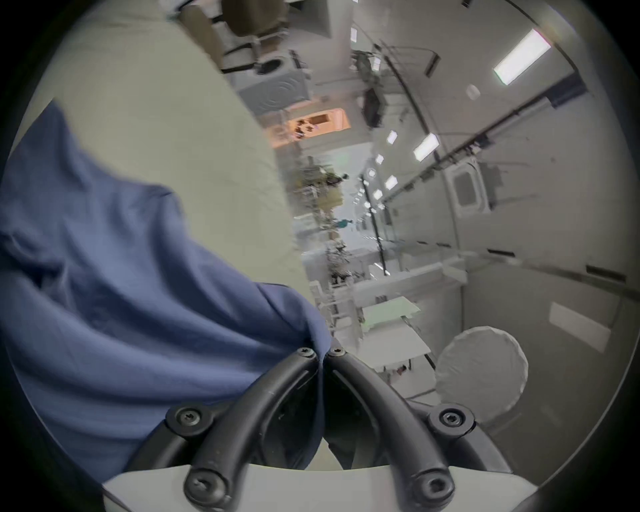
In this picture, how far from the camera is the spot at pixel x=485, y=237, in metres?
4.27 metres
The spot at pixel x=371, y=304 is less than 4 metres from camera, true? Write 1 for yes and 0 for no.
0
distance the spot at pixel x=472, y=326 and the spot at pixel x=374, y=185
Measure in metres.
7.01 metres
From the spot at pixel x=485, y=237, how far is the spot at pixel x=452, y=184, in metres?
2.82 metres
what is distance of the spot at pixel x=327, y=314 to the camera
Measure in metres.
4.97 metres
